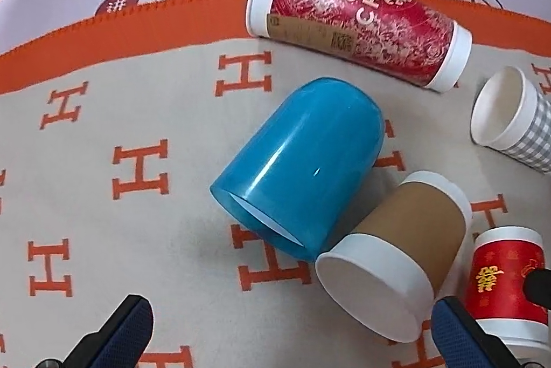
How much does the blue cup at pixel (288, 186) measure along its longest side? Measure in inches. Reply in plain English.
4.3 inches, roughly.
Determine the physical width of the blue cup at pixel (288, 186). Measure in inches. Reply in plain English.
I'd say 2.5 inches.
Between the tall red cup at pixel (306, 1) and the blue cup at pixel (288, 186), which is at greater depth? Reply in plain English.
My answer is the tall red cup.
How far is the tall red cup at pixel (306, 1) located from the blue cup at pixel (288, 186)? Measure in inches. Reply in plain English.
Straight line: 5.5 inches.
